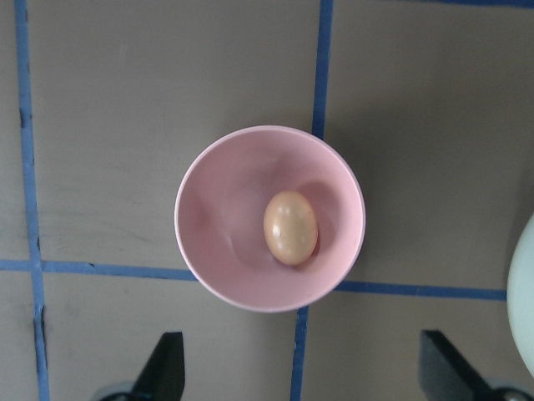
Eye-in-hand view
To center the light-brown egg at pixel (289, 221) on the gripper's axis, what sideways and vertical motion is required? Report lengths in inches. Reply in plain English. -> To center the light-brown egg at pixel (289, 221) on the tool axis, the gripper moves 0.1 in to the right and 1.1 in up.
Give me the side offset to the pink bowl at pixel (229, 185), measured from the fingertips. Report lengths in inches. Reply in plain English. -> The horizontal offset in the image from the tool tip to the pink bowl at pixel (229, 185) is 1.8 in to the left.
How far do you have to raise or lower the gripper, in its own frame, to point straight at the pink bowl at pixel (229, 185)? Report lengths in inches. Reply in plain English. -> In the end effector's frame, the vertical correction needed to align with the pink bowl at pixel (229, 185) is 2.1 in up.
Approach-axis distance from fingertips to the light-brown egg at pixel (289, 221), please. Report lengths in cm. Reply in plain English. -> For the fingertips to be even with the light-brown egg at pixel (289, 221), the arm must advance 13.5 cm.
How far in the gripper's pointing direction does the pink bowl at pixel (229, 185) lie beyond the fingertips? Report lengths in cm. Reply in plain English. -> The remaining forward travel before the fingers are even with the pink bowl at pixel (229, 185) is 15.6 cm.
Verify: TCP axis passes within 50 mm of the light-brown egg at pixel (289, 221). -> Yes.
